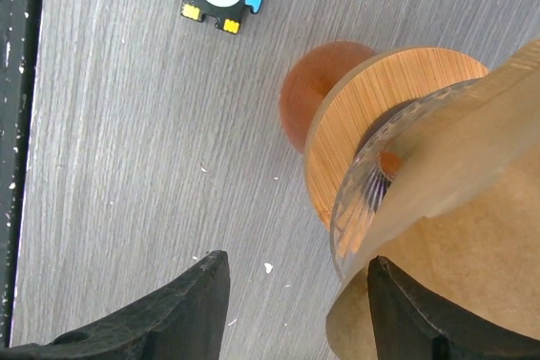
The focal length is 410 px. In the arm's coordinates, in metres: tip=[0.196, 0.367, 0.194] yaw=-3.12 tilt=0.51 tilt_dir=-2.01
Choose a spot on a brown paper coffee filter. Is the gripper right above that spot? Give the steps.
Brown paper coffee filter: at (475, 228)
Spot straight below the gripper: (242, 141)
Gap right in the picture ≈ 0.069 m
Gap up in the picture ≈ 0.008 m (measured parallel to the ground, though from here the point appears below the landing spot)
Picture right, in the arm's axes = (cos(yaw), sin(yaw)) = (cos(-3.12), sin(-3.12)) = (-1.000, -0.022)
Picture up, in the arm's axes = (-sin(yaw), cos(yaw)) = (0.022, -1.000)
Move = gap right × picture right + gap up × picture up = 0.069 × (-1.000, -0.022) + 0.008 × (0.022, -1.000) = (-0.069, -0.010) m
New position = tip + move = (0.196, 0.367) + (-0.069, -0.010) = (0.127, 0.357) m
Distance to move = √((-0.069)² + (-0.010)²) = 0.070 m
Lined up (within 0.02 m)? 0.070 ≥ 0.02, so no
